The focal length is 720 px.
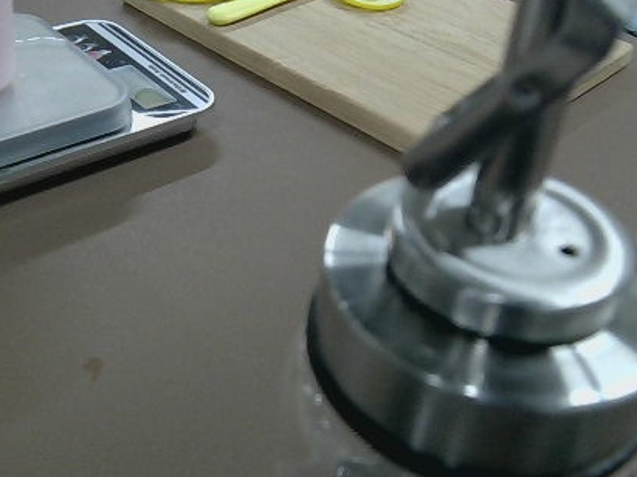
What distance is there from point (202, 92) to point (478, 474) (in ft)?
1.21

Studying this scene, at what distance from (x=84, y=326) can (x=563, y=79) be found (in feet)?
0.87

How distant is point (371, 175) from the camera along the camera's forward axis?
0.41 m

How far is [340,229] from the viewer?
0.343ft

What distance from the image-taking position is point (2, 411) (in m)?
0.27

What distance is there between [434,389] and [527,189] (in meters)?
0.03

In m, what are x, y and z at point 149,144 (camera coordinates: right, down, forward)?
(-0.099, -0.055, 0.417)

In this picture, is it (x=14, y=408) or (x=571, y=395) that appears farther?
(x=14, y=408)

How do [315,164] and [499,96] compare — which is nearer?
[499,96]

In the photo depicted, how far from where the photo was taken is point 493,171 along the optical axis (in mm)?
91

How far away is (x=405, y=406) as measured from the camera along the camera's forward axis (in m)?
0.09

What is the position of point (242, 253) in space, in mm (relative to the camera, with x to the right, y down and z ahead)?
(-37, 7, 350)

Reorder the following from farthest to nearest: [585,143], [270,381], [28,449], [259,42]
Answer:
[259,42], [585,143], [270,381], [28,449]

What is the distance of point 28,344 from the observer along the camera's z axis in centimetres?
29.5

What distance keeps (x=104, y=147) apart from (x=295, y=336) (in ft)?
0.51

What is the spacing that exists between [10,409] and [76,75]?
20.4cm

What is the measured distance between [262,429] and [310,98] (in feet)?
0.83

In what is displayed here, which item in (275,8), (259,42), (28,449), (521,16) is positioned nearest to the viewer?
(521,16)

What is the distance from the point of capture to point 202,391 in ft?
0.93

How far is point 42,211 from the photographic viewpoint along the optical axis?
36.2 cm

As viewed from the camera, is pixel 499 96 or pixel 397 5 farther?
pixel 397 5

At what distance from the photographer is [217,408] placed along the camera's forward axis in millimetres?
279

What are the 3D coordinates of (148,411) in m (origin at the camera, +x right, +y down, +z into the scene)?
(-0.065, 0.066, 0.275)
